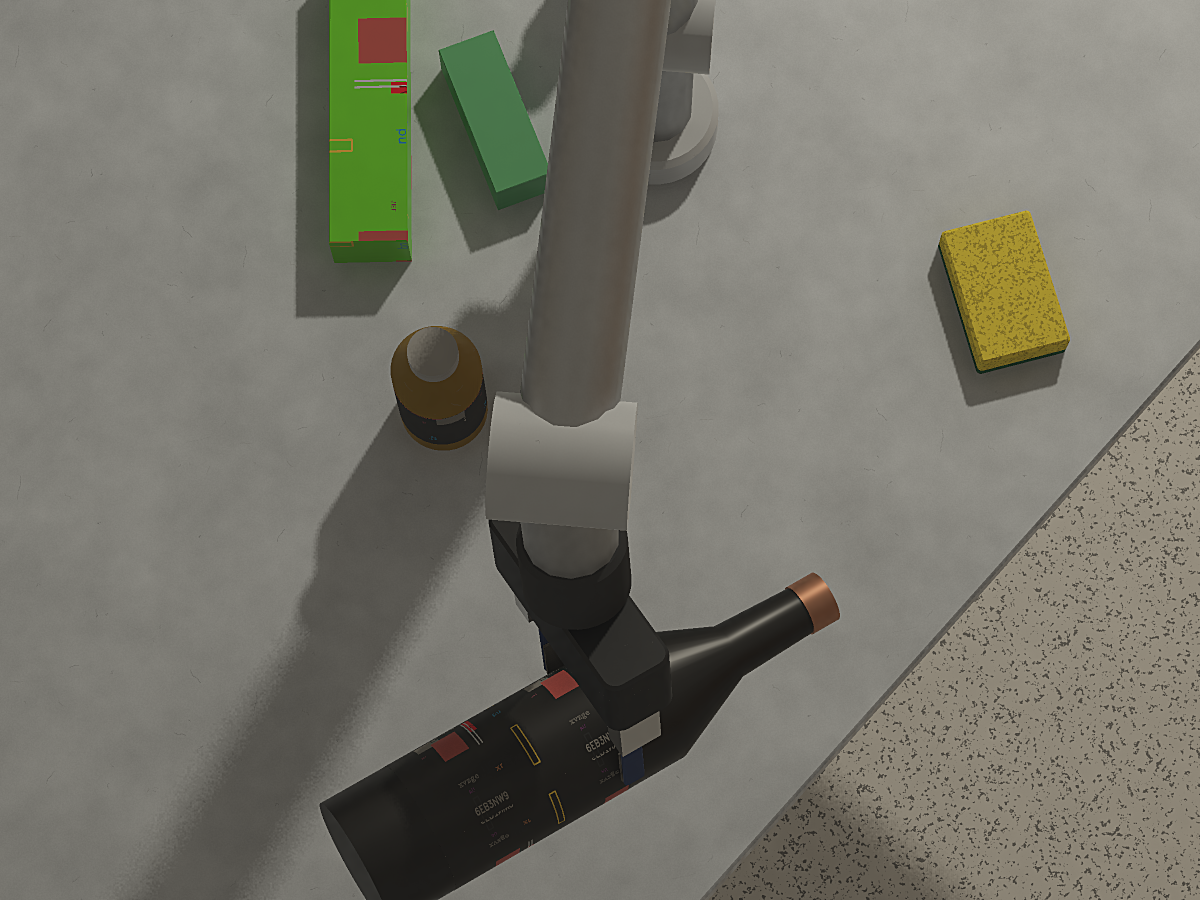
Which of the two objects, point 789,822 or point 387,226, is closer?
point 387,226

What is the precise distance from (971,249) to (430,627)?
409 mm

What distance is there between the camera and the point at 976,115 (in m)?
2.035

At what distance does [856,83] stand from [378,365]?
1.166ft

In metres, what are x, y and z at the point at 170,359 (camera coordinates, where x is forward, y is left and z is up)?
(1.997, 0.269, 0.057)

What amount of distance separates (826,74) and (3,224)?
53.2 centimetres

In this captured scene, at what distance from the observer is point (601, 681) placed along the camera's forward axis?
5.187ft

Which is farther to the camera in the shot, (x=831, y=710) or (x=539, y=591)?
(x=831, y=710)

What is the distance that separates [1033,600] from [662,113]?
0.890 metres

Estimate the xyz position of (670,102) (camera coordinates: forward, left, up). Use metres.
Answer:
(1.933, -0.043, 0.210)

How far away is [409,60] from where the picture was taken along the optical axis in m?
2.034

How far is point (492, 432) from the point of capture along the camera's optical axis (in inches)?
58.43

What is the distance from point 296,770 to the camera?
1.930 meters

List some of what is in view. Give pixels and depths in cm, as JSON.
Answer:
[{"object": "sponge", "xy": [1003, 292], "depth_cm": 197.9}]

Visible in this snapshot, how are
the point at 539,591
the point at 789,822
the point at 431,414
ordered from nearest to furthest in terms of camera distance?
1. the point at 539,591
2. the point at 431,414
3. the point at 789,822

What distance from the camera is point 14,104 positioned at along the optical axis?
204.2cm

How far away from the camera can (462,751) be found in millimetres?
1698

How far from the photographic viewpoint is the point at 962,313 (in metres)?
1.986
